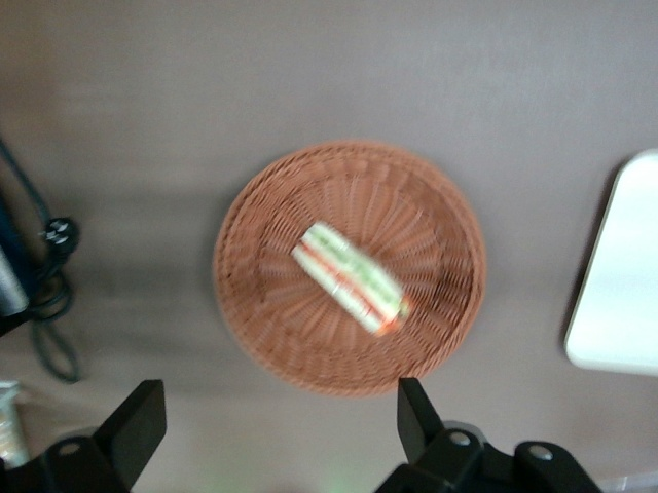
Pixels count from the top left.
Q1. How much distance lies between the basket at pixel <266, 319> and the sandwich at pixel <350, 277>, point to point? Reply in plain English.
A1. The distance separating the basket at pixel <266, 319> and the sandwich at pixel <350, 277> is roughly 14.5 centimetres.

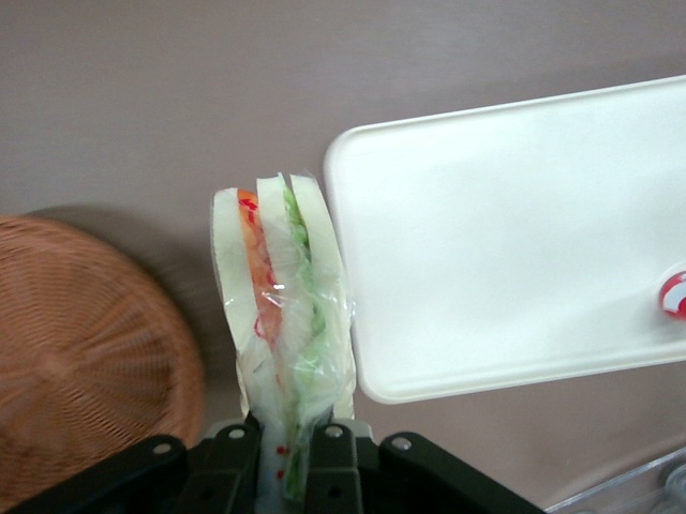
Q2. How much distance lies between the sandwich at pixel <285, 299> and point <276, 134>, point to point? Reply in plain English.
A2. The distance separating the sandwich at pixel <285, 299> and point <276, 134> is roughly 24.1 centimetres.

